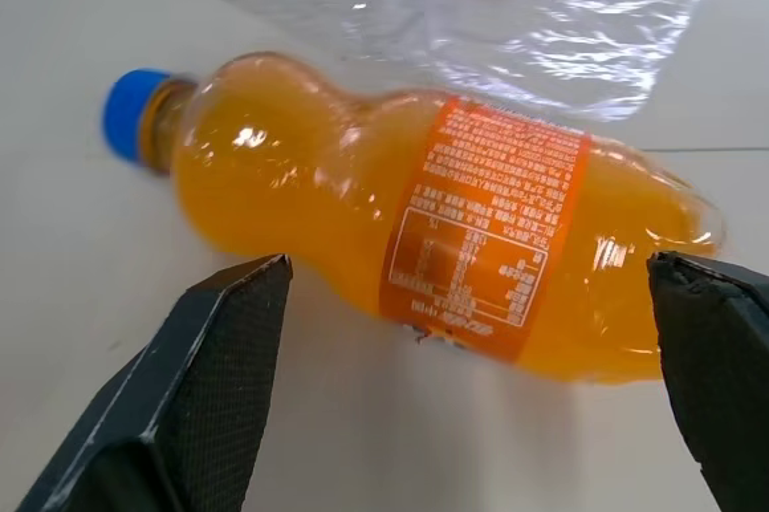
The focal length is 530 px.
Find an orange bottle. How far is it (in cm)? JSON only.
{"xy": [499, 231], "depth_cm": 10.8}
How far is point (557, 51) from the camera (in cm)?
19.2
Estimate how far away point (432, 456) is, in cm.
11.8
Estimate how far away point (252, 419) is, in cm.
7.8
